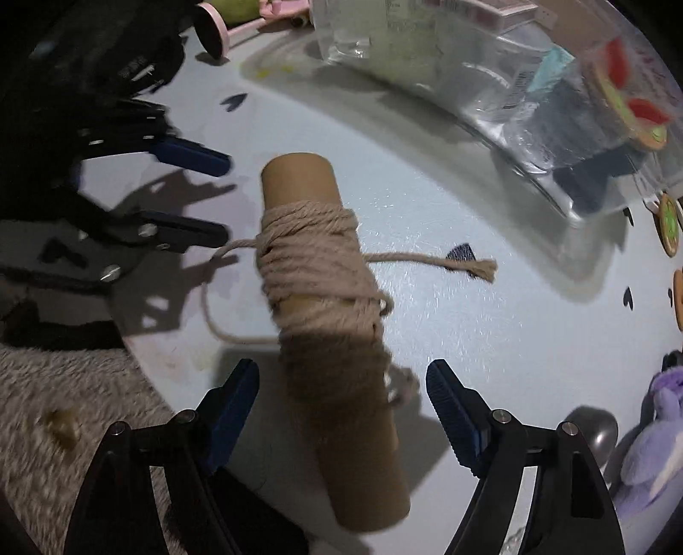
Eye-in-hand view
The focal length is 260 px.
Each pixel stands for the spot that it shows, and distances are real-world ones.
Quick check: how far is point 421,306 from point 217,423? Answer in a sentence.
They're about 0.123 m apart.
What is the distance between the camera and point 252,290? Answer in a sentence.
The camera is 0.155 m from point 252,290.
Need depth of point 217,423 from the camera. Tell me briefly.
Depth: 0.068 m.
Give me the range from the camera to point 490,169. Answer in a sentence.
Point 490,169 sits about 0.167 m away.
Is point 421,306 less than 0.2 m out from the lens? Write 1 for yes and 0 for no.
1
